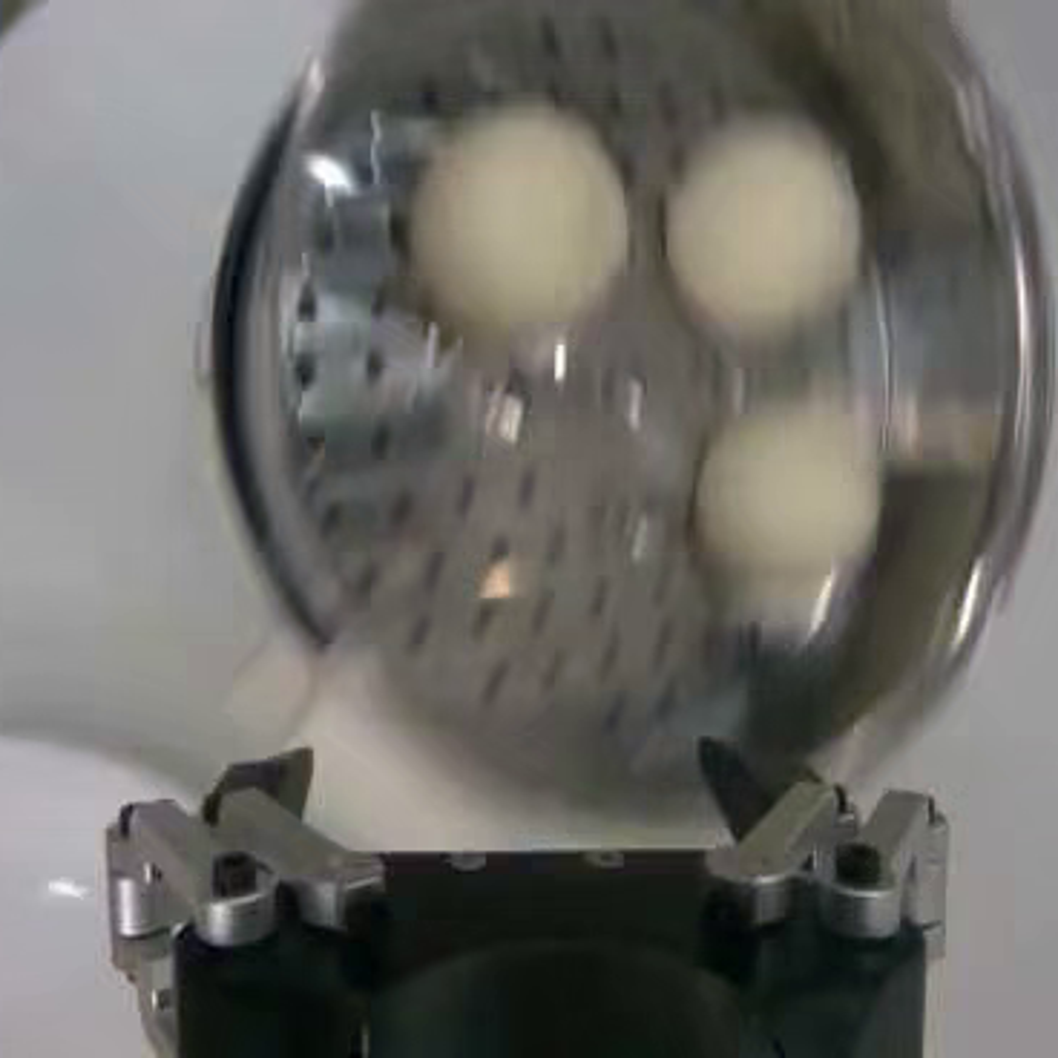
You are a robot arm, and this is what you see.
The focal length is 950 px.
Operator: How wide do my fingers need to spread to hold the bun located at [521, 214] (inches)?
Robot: roughly 2.9 inches
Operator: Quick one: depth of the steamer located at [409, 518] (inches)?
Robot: Around 13.1 inches.
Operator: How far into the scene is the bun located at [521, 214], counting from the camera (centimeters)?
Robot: The bun located at [521, 214] sits about 30.5 centimeters away.
